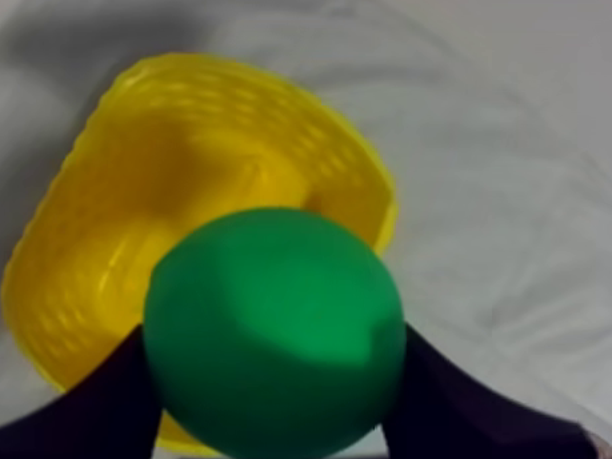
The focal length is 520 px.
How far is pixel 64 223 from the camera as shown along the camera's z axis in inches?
12.45

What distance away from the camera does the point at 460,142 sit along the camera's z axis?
1.456 ft

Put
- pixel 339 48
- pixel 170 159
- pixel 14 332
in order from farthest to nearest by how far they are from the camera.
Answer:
pixel 339 48 → pixel 170 159 → pixel 14 332

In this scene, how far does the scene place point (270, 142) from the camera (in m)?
0.401

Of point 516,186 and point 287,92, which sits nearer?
point 287,92

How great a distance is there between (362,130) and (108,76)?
0.722ft

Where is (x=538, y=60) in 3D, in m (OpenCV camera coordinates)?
(0.237, -0.169, 0.464)

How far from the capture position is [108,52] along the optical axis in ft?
1.323

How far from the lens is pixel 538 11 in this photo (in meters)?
0.473

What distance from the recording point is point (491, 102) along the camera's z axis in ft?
1.487

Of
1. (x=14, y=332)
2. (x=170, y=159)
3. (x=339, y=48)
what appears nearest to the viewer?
(x=14, y=332)

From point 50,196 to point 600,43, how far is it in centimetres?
56.2

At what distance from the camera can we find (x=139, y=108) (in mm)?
332

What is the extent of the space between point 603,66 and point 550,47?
0.077 metres

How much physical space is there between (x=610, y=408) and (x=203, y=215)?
1.455 feet

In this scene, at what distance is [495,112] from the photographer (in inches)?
17.83

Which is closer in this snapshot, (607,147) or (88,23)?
(88,23)

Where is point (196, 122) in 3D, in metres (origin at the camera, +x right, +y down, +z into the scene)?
(-0.084, -0.083, 0.388)

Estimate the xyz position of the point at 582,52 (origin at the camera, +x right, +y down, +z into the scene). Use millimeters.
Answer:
(303, -189, 478)

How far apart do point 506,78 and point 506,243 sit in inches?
6.16

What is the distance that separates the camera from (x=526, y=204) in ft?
1.467

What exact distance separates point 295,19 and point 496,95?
7.89 inches
